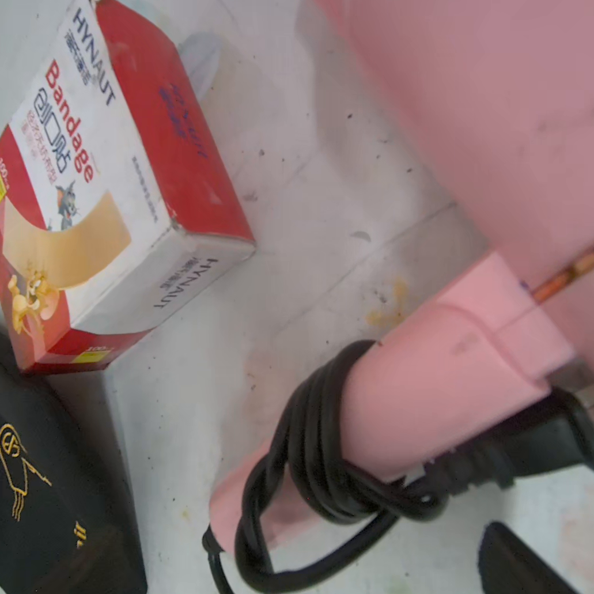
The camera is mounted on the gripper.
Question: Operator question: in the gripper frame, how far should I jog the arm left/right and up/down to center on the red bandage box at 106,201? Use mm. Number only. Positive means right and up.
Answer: -77, 59

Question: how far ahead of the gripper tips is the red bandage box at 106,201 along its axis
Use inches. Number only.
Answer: 3.7

